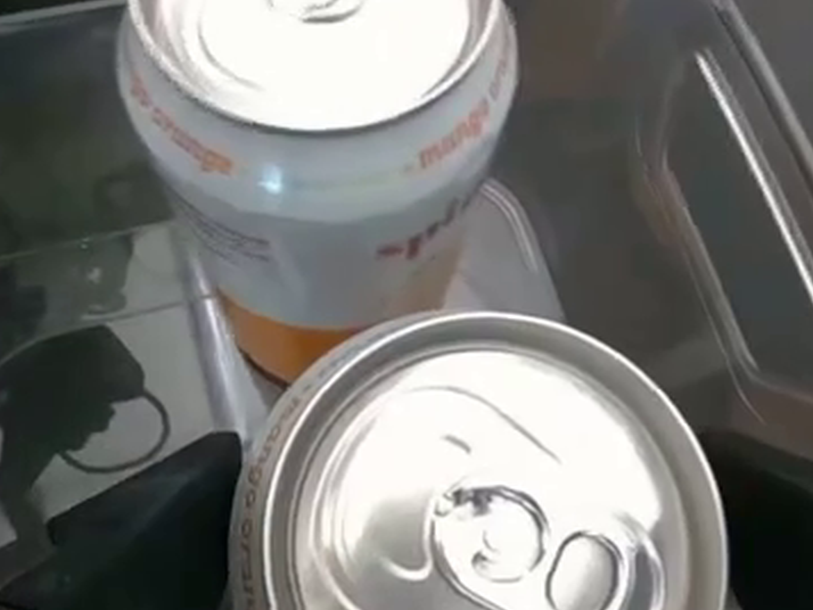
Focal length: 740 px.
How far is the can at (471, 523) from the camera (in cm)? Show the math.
Actual size ≈ 5.8 cm
Edge pixels: (233, 523), (723, 523)
Size in the image = 723 − 233 = 490 px
Distance = focal length × actual size ÷ size in the image = 740 × 5.8 ÷ 490 = 8.8 cm
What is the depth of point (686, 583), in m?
0.085
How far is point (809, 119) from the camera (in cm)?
25.5
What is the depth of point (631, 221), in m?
0.236
